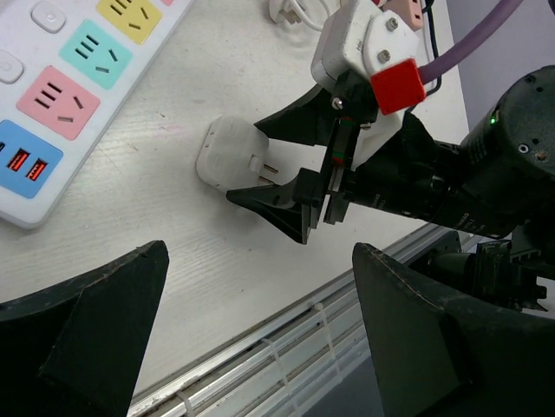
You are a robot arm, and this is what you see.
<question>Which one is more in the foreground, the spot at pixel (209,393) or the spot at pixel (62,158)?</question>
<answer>the spot at pixel (62,158)</answer>
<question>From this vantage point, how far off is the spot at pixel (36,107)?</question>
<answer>7.8 inches</answer>
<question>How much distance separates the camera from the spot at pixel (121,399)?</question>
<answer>4.2 inches</answer>
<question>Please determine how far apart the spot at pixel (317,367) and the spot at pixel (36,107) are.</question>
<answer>13.5 inches</answer>
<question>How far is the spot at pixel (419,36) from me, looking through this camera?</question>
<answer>21.0 inches</answer>
